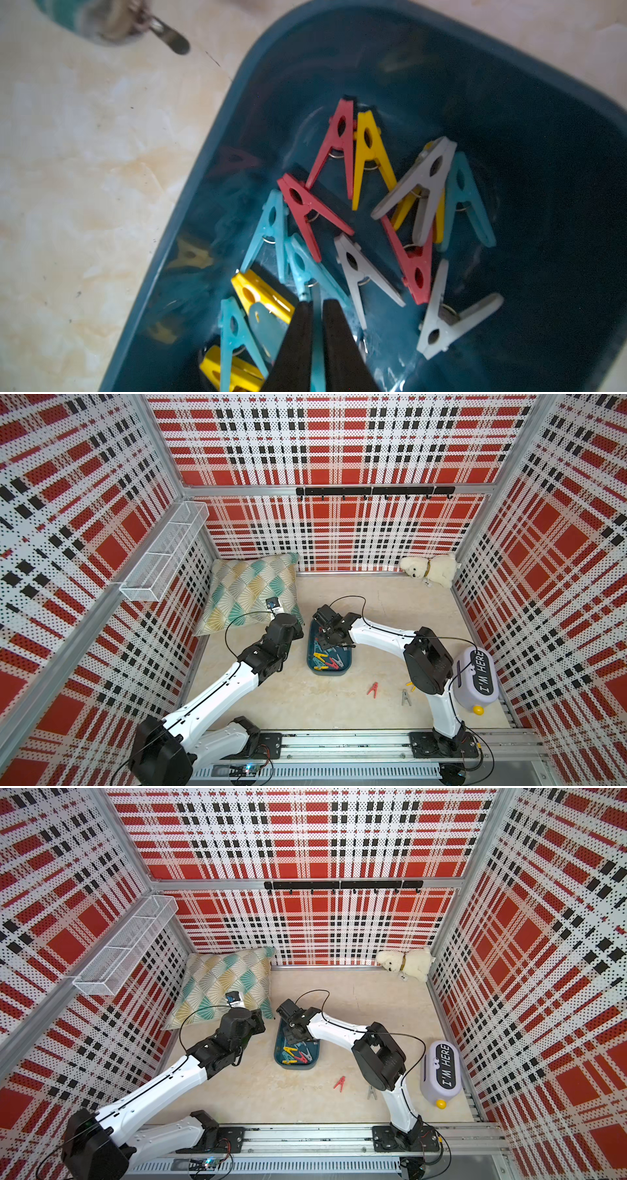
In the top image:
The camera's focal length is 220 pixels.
Work out how far the box at 508,135 is from the camera's viewpoint.
=> 0.107 metres
How far off is the blue pin at 301,265 from whoever took this picture?
=> 0.142 metres
Distance of the surface at 103,227 from the lens?
=> 0.169 metres
Any idea how far the blue pin at 301,265 is from the box at 508,135?
=> 0.129 metres
Any idea how far the surface at 173,100 is from the surface at 103,227?
=> 0.106 metres
